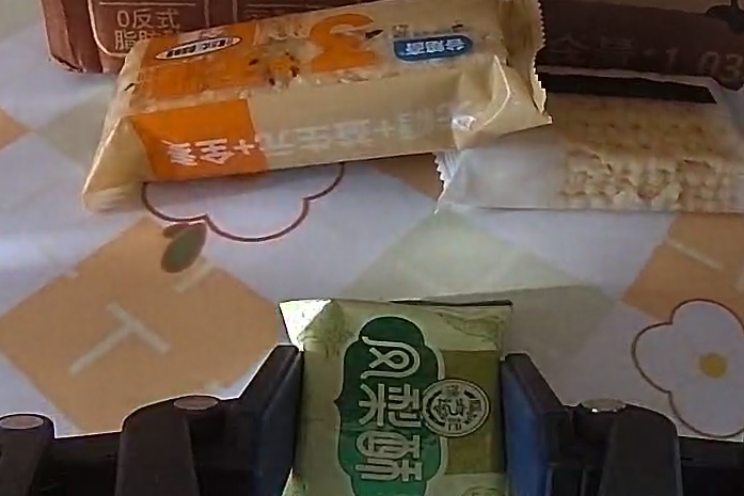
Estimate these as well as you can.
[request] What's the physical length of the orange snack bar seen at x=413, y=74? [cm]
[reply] 11.0 centimeters
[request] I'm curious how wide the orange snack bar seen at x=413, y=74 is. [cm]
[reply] 4.0 centimeters
